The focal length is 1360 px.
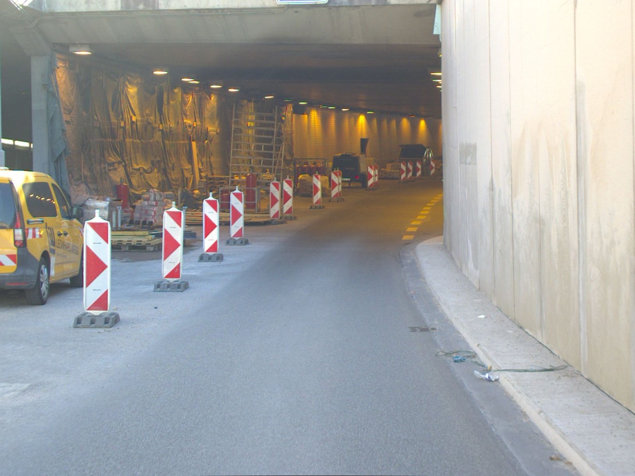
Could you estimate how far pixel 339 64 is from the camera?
38.9m

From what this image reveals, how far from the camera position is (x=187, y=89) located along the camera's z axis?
150ft

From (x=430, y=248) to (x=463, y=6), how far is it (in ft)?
19.0

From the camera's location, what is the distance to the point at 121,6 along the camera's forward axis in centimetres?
2871

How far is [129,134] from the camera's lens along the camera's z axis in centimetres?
3766

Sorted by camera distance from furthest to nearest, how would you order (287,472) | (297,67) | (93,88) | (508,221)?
(297,67) > (93,88) > (508,221) > (287,472)

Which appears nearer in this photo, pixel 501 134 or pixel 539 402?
pixel 539 402

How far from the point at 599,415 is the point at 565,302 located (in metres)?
2.95

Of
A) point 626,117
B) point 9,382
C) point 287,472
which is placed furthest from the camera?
point 9,382

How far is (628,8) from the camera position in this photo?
893 centimetres

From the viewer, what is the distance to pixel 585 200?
10.8m

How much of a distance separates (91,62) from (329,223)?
848cm

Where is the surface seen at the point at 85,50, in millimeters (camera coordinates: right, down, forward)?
(-5326, -4265, 31114)

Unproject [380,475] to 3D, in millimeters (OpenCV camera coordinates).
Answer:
(355, 1326, 7652)

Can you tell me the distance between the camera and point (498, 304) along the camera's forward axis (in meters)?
17.0

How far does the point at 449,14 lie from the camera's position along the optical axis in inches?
1113

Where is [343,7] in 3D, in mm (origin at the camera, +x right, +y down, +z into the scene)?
(538, -4810, 28523)

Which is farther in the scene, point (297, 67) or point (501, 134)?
point (297, 67)

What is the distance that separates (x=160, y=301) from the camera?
60.5ft

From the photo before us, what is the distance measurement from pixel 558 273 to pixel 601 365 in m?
2.12

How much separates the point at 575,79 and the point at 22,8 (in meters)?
18.2

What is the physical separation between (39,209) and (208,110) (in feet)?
104

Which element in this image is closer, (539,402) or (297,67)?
(539,402)
